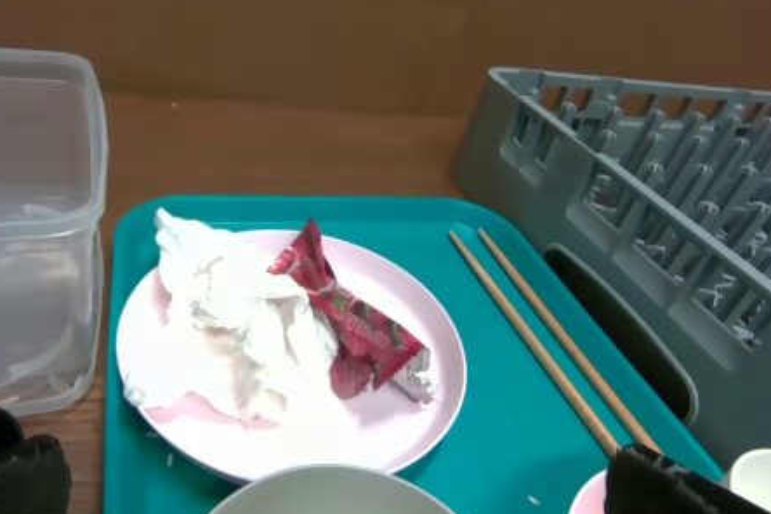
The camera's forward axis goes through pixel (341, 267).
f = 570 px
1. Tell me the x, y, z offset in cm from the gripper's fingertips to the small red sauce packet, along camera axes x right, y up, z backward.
(0.5, 0.9, -20.1)
